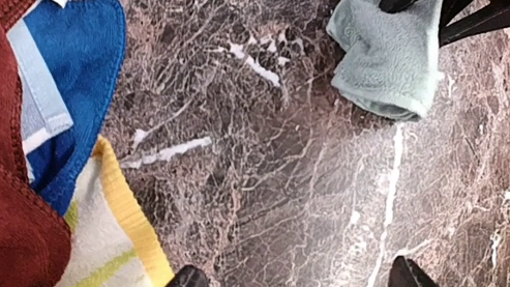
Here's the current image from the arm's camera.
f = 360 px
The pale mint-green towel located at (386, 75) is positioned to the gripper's right.
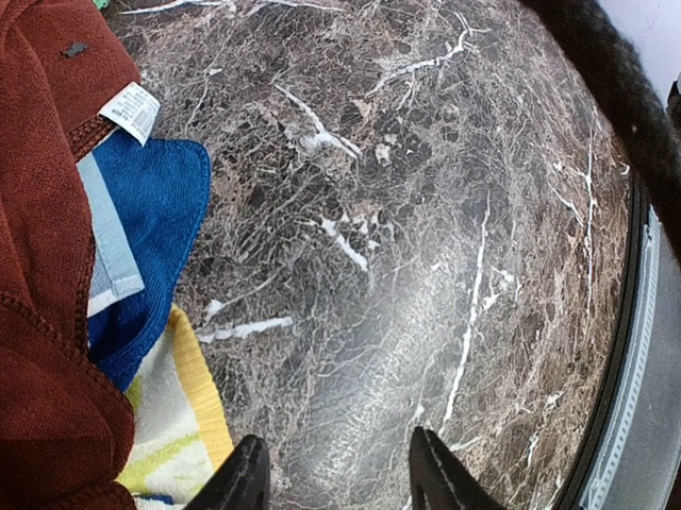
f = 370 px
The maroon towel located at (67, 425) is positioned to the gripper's left.
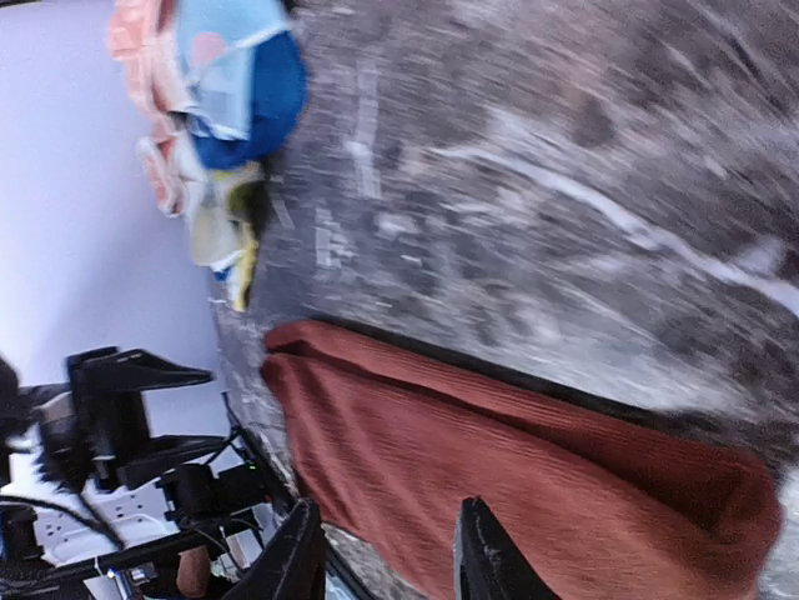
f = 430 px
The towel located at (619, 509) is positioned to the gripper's right.
